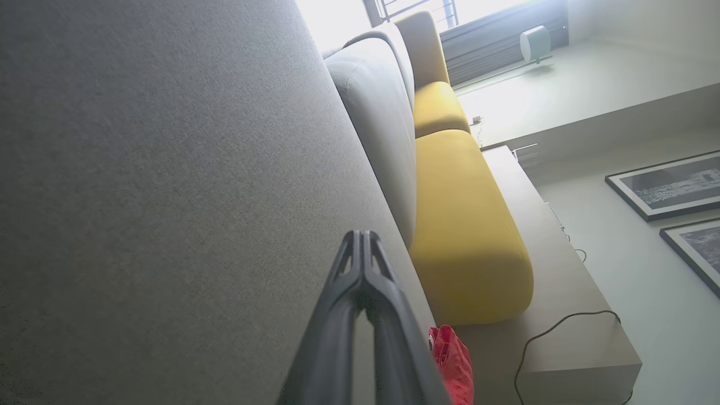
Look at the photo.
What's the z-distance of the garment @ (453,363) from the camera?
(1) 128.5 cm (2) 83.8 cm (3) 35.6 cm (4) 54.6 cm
(4)
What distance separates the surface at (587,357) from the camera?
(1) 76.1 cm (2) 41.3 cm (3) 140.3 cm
(1)
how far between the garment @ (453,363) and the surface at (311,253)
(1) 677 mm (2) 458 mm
(2)
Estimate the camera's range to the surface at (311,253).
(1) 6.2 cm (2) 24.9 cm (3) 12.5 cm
(2)
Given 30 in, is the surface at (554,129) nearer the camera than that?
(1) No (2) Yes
(1)
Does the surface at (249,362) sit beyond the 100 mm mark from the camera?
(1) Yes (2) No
(1)
